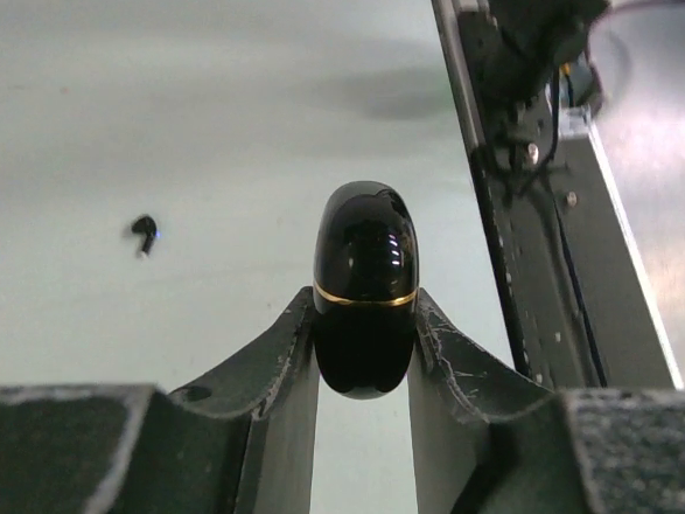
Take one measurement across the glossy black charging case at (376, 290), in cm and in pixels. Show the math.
Physical size ≈ 2.2 cm
Edge pixels: (313, 290), (417, 290)
Size in pixels = 417 - 313 = 104 px
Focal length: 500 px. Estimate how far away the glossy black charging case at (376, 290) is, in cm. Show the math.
Depth = focal length × physical size / size in pixels = 500 × 2.2 / 104 = 10.6 cm
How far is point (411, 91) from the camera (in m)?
0.49
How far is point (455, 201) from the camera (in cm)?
44.4
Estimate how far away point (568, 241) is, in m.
0.44
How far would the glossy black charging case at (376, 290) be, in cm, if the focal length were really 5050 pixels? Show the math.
Depth = focal length × physical size / size in pixels = 5050 × 2.2 / 104 = 106.8 cm
